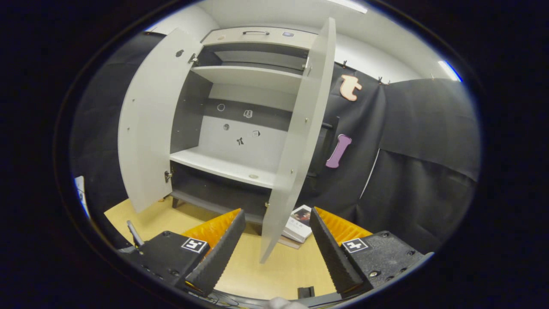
- Could you check if the spot at [253, 241] is closer to the camera than 30 cm? Return JSON.
- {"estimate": false}
- Measure how far the spot at [203, 149] and the spot at [253, 241] are from each other. (Unit: cm) No need to be exact. Return JSON.
- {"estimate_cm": 63}
- I want to know how far the spot at [323, 204] is from the camera. (Unit: cm) No need to be exact. Return JSON.
- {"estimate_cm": 109}
- does the spot at [203, 149] sit further than 40 cm away from the lens
Return JSON.
- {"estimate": true}
- What is the distance between the camera and the spot at [283, 74]? (Unit: cm) No need to be exact. Return JSON.
- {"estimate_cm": 40}
